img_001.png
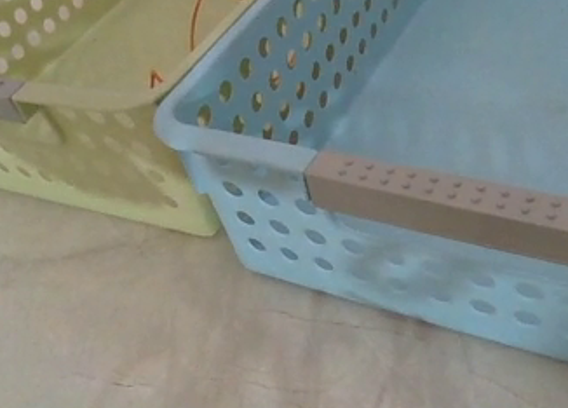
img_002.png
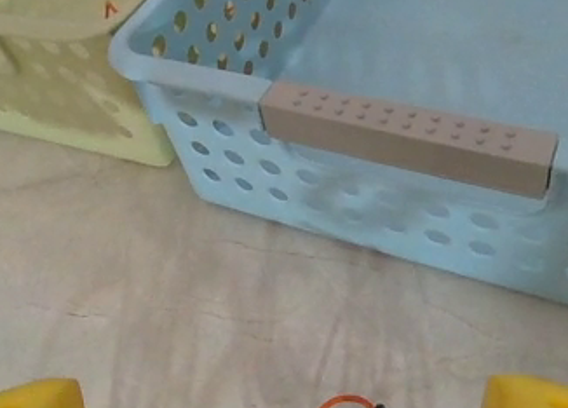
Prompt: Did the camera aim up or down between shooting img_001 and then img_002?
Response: Down

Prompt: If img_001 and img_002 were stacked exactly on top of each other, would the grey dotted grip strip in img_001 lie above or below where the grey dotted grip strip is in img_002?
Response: Below

